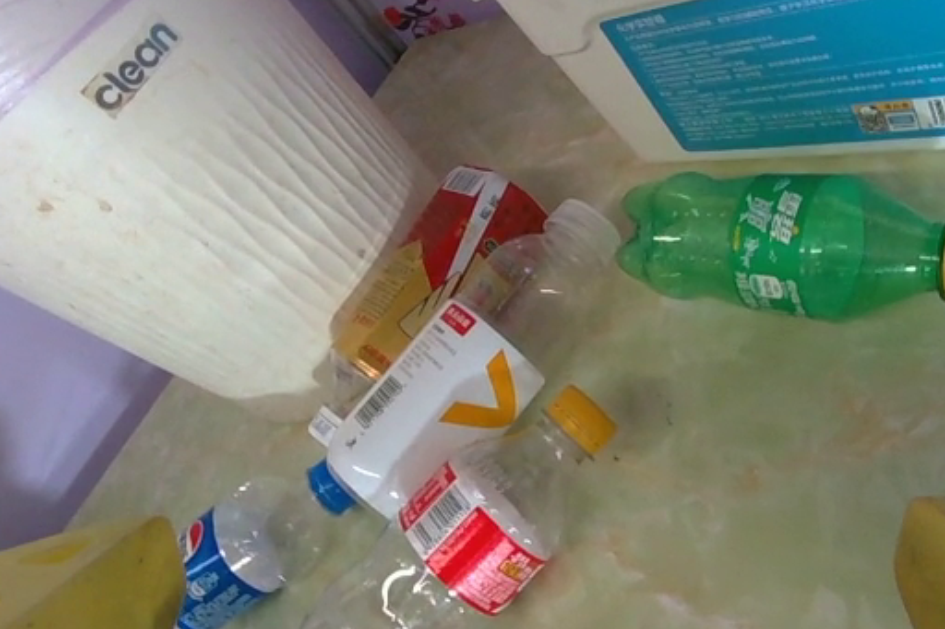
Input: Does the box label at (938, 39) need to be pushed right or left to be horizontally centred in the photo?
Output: Left
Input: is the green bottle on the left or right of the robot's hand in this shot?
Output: Right
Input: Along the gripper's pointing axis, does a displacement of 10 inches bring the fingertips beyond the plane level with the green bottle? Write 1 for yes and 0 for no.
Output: 1
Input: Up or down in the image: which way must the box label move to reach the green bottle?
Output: Down
